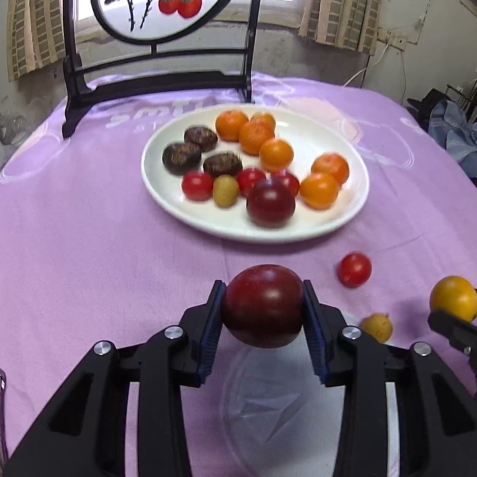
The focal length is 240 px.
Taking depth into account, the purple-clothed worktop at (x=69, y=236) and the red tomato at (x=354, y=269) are twenty-eight centimetres apart.
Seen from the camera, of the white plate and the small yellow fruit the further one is the white plate.
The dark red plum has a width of four centimetres.
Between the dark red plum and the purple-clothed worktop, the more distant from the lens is the purple-clothed worktop.
